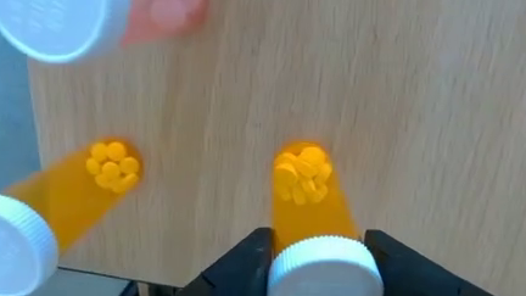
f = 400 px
Lining up the fingers on the pink bottle at (88, 6) means moving them 4.4 centimetres left and 6.0 centimetres up.
Judging by eye, the orange bottle at (314, 255) is 7.8 centimetres from the camera.
Centering the tool tip on the orange bottle at (314, 255) calls for a sideways translation of 0.4 centimetres left.
